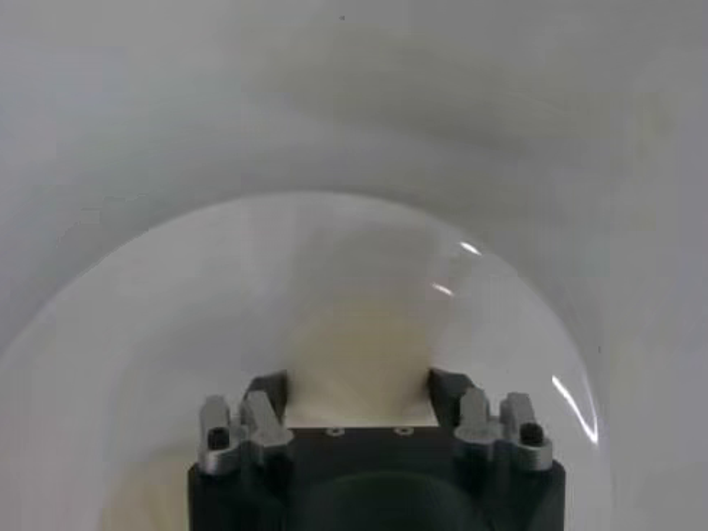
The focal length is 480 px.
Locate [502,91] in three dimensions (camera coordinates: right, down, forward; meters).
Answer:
(0.078, -0.091, 0.253)

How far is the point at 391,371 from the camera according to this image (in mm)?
249

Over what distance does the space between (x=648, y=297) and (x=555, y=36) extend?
15.5 centimetres

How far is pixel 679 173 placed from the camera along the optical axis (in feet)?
0.917

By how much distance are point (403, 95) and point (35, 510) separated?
0.255 m

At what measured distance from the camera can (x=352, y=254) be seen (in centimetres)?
22.0

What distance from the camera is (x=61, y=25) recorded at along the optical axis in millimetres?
204

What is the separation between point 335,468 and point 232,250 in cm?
10.8

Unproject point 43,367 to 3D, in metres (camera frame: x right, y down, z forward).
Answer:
(-0.134, 0.044, 0.198)

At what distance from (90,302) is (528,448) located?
182mm

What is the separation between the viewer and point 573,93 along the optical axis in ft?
0.860

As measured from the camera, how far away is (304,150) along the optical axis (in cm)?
23.0

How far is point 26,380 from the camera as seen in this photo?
197 millimetres

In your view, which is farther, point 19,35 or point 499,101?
point 499,101

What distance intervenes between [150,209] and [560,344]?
0.705 ft

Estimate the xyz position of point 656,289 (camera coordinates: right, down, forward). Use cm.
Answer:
(17.5, 1.4, 27.9)

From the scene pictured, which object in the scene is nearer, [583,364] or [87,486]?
[87,486]

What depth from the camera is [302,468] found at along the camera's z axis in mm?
144

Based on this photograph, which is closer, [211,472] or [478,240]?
[211,472]

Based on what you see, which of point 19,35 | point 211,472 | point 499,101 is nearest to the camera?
point 211,472

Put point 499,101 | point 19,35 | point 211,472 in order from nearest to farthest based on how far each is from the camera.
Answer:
point 211,472
point 19,35
point 499,101

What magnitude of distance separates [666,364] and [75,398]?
0.316m

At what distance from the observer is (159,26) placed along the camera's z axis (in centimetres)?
21.3
